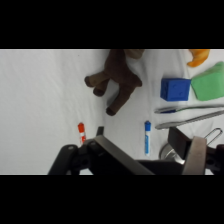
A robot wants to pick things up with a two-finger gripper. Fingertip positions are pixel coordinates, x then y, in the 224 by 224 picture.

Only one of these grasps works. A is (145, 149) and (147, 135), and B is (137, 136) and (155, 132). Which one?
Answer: B

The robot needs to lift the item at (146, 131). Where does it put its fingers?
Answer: [[141, 139], [152, 138]]

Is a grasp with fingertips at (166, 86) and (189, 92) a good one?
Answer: No

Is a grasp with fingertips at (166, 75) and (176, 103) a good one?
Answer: Yes

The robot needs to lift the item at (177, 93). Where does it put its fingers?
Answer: [[160, 99], [186, 78]]

